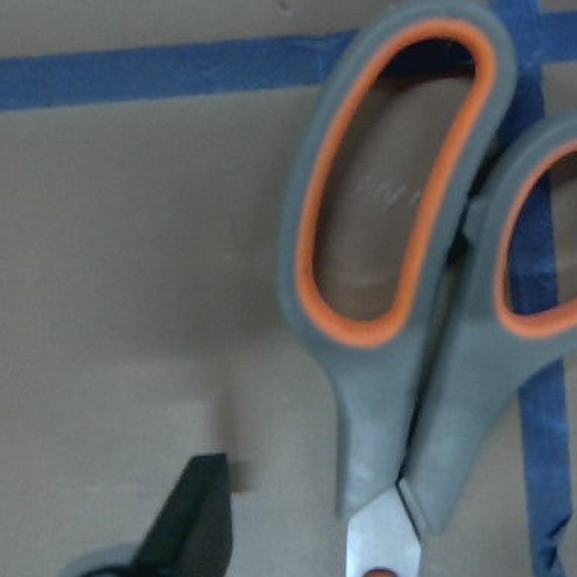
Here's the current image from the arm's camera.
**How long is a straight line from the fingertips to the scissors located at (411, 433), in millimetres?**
approx. 21 millimetres

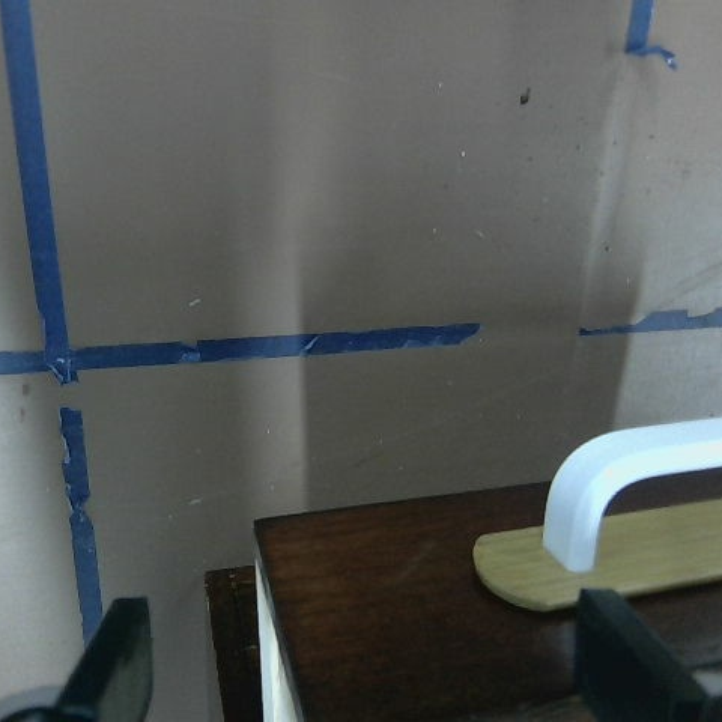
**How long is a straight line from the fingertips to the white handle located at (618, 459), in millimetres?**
approx. 93 millimetres

